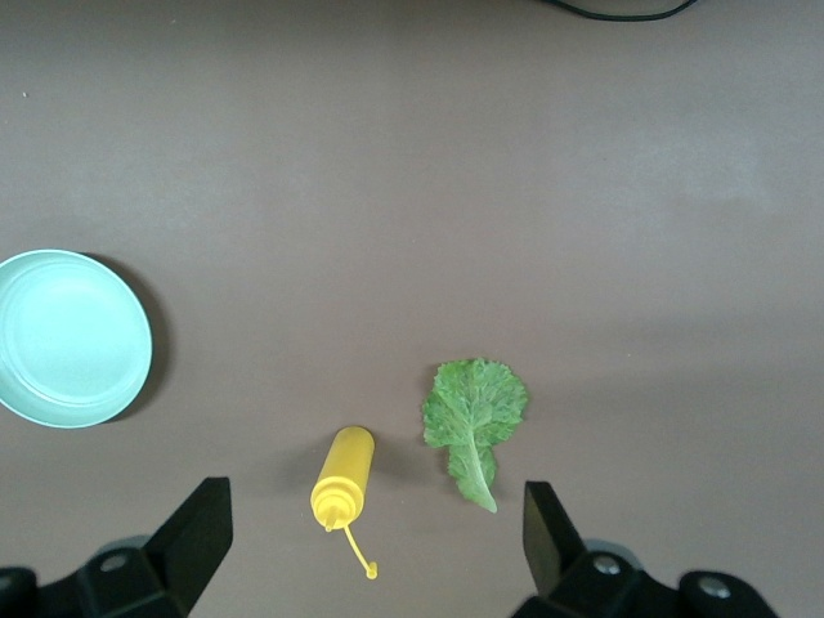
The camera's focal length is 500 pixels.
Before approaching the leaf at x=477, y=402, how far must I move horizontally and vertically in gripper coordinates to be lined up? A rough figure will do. Go 8 cm right and 9 cm down.
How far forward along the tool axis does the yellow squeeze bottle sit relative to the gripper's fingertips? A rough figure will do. 26 cm from the fingertips.
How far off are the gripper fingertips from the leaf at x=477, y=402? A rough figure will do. roughly 40 cm
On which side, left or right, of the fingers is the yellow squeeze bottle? It's left for the yellow squeeze bottle.
